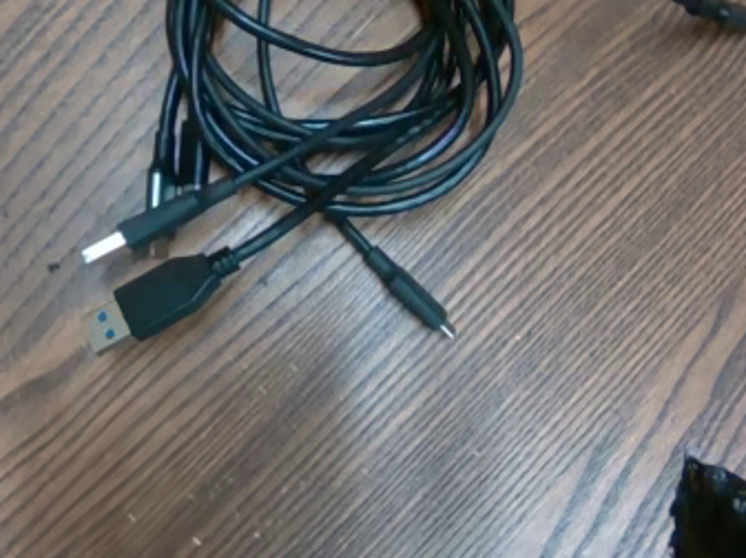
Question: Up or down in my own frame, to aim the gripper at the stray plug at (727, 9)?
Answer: It's up in the gripper's frame.

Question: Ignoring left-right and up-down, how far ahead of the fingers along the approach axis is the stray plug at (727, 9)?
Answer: 199 mm forward.

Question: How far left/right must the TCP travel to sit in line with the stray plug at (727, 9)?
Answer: Best guess: 141 mm to the right.

